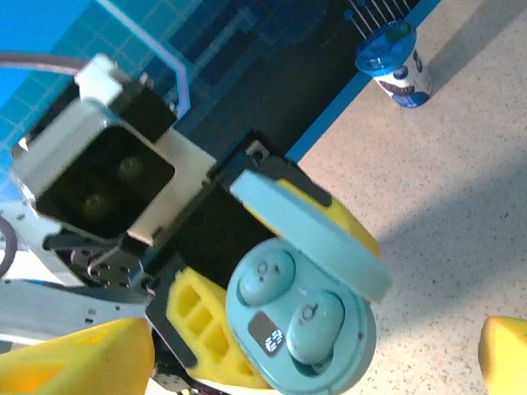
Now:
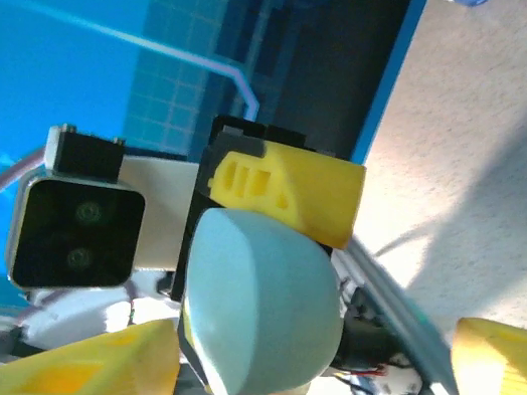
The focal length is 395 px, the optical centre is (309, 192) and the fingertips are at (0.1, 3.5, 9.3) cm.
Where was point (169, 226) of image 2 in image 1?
[161, 200]
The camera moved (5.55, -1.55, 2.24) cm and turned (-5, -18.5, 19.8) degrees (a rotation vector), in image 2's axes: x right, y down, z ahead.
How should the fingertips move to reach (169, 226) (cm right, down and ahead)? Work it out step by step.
In image 1: (161, 200)
Lens distortion: small
Corrected for the turn = (161, 200) rotated by (5, 18.5, -19.8) degrees = (298, 192)
Parallax in x = 298 - 169 = 129 px
Pixels from centre = 298 - 309 = -11 px
Depth = (focal length · move right - pixels from centre · move ahead) / parallax = (395 · 5.55 - (-11) · 2.24) / 129 = (2192.25 - (-24.64)) / 129 = 2216.89 / 129 = 17.2 cm
Right of the camera = (x - centre x) · depth / focal length = (169 - 309) · 17.2 / 395 = -6.1 cm
Down from the camera = (y - centre y) · depth / focal length = (226 - 192) · 17.2 / 395 = 1.5 cm
Offset = (right, down, depth) - fingertips = (-6.1, 1.5, 17.2) - (0.1, 3.5, 9.3) = (-6.2, -2.0, 7.9) cm
Between the fingers? no
